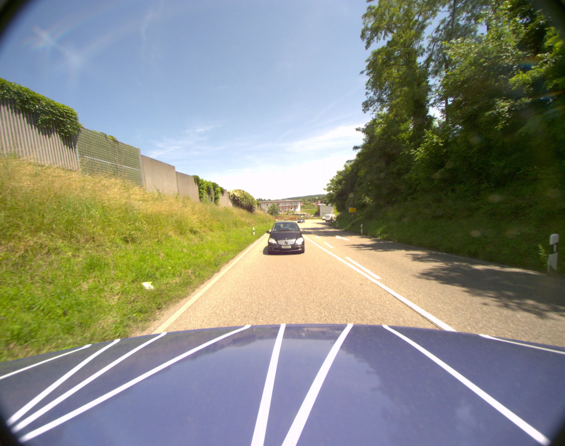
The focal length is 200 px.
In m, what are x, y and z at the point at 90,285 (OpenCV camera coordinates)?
(-3.78, 1.19, 3.89)

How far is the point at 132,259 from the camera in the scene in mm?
5462

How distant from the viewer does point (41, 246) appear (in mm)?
3971

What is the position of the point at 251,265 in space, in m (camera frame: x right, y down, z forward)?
(-1.27, 1.58, 7.90)

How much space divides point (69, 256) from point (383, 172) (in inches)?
910

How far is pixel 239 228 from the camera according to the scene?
75.8ft

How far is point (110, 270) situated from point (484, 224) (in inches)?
518

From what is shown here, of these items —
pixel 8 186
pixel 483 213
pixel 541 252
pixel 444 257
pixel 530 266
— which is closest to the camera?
pixel 8 186

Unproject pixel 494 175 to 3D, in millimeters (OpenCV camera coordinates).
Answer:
(10407, -2463, 9805)

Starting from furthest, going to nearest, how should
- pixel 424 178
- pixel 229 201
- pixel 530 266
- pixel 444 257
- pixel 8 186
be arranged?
1. pixel 229 201
2. pixel 424 178
3. pixel 444 257
4. pixel 530 266
5. pixel 8 186

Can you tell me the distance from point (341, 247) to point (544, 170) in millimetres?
9065

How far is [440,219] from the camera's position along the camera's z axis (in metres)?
11.7

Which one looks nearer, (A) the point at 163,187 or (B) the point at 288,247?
(B) the point at 288,247

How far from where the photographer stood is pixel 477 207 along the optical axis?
9.43m

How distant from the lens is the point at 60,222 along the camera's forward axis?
4.52 metres

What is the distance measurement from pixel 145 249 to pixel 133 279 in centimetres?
239

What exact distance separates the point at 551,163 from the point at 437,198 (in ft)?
19.1

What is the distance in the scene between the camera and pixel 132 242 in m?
5.58

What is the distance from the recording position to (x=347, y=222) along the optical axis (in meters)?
32.2

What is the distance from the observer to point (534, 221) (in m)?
6.82

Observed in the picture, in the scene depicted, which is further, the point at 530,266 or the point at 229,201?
the point at 229,201

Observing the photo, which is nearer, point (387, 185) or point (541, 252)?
point (541, 252)

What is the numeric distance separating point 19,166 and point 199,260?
20.7 ft
